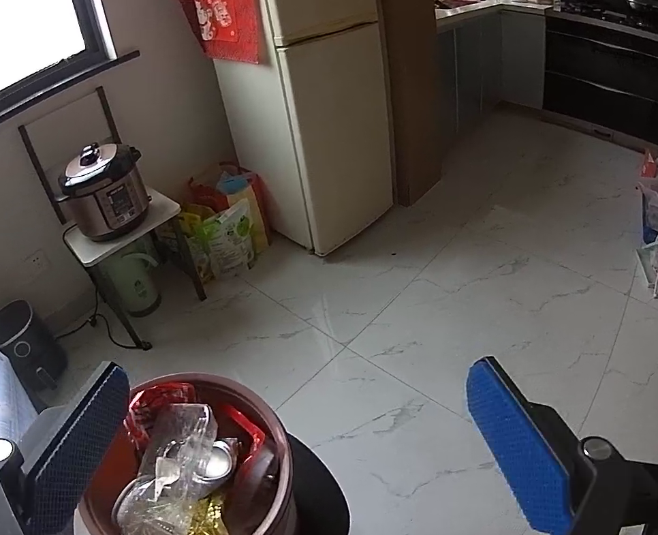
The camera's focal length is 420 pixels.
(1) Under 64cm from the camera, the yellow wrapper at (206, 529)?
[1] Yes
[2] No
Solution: 1
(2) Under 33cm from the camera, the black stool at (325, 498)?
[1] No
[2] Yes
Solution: 1
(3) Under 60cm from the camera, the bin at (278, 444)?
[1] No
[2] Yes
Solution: 2
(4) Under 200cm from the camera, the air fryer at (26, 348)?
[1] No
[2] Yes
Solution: 2
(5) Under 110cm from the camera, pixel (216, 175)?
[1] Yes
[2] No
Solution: 2
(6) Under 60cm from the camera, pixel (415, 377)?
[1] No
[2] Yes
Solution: 1
